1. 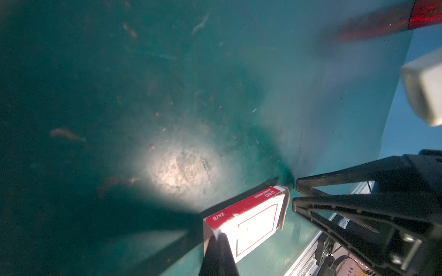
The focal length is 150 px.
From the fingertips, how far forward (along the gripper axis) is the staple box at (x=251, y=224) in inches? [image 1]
0.5 inches
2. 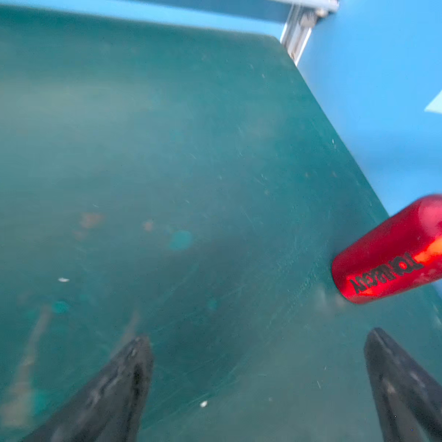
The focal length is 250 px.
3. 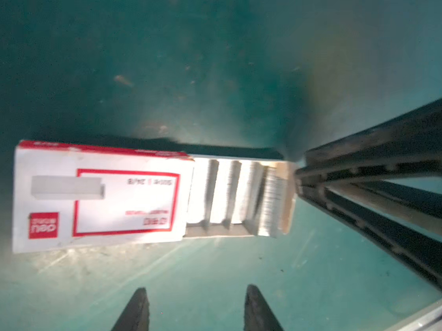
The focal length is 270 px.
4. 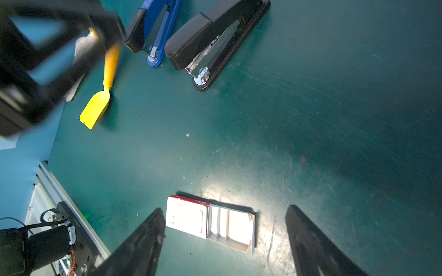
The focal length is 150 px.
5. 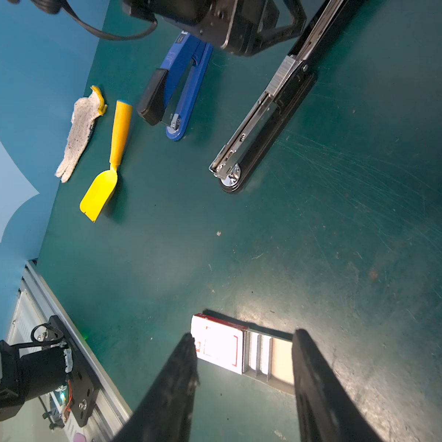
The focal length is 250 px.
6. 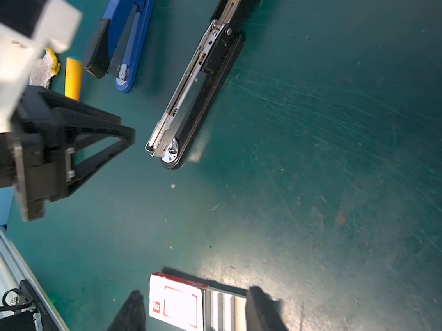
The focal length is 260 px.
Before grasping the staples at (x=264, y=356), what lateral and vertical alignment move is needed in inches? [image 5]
right: 1.1 inches and down: 5.7 inches
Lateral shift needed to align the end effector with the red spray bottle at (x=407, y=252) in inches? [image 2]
right: 4.0 inches
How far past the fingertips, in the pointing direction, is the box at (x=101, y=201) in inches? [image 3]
0.9 inches
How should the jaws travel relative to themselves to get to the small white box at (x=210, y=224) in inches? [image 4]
left: 0.6 inches, down: 4.5 inches and forward: 2.7 inches
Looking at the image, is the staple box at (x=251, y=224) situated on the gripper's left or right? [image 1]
right
